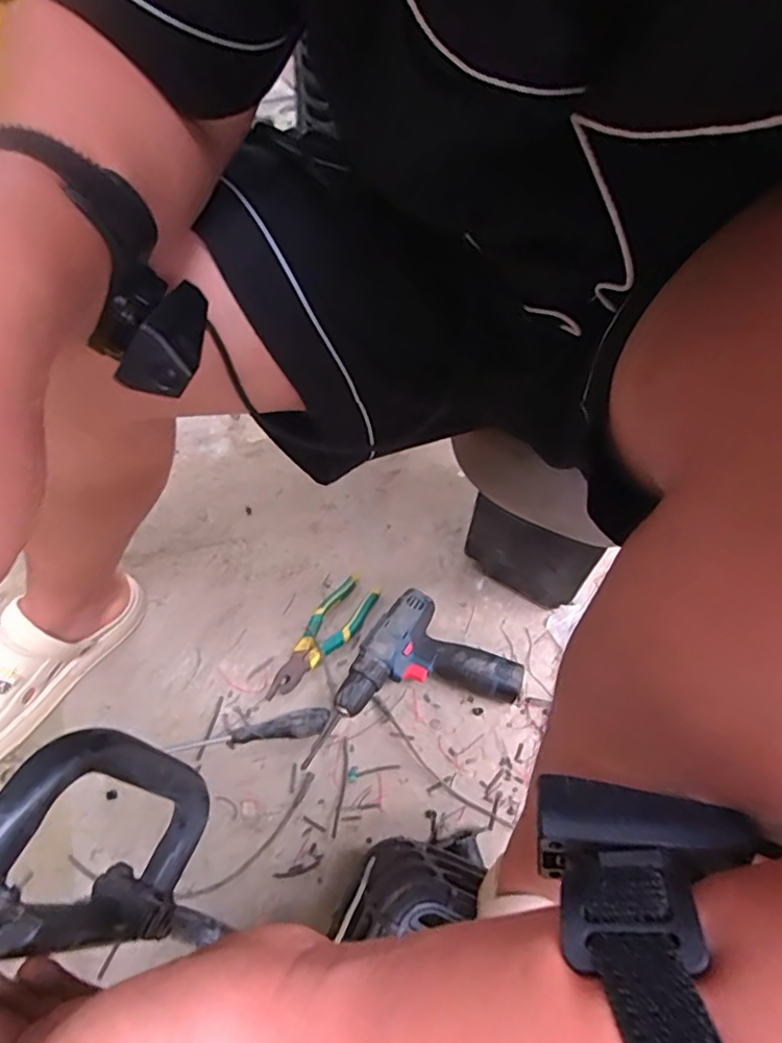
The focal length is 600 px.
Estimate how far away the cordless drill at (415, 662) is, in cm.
72.3
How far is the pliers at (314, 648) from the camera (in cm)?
77.5
